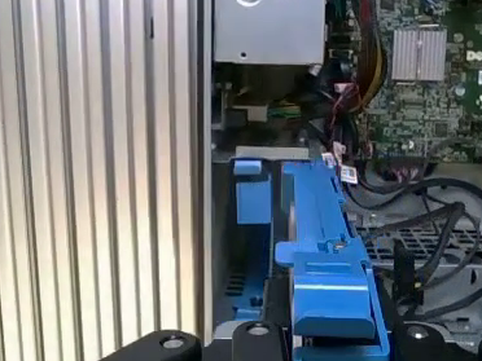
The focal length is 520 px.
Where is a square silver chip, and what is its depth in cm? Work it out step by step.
Pixel: (420, 47)
Edge pixels: (419, 27), (419, 80)
Apparent size = 80 − 27 = 53 px
Physical size ≈ 4.5 cm
Distance = focal length × physical size ÷ apparent size = 520 × 4.5 ÷ 53 = 44.2 cm
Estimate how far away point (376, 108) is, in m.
0.452
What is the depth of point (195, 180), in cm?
49.0
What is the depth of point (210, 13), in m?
0.294
